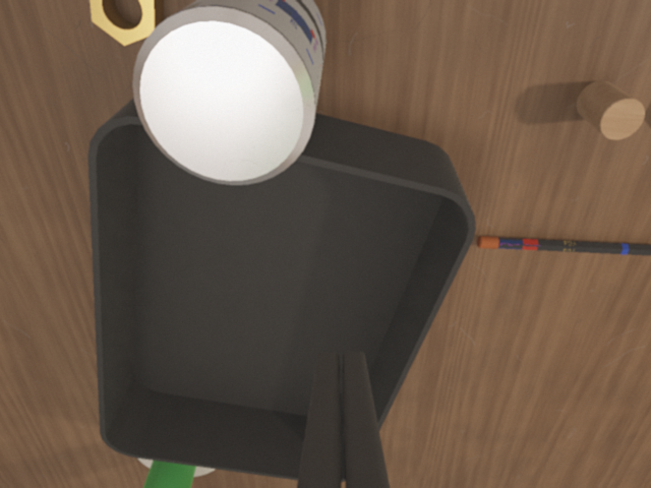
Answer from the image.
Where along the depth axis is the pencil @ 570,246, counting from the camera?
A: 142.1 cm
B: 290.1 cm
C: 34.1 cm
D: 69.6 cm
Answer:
C
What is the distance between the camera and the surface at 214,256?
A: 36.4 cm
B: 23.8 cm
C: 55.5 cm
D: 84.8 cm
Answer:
A
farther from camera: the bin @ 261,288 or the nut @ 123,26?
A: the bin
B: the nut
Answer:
A
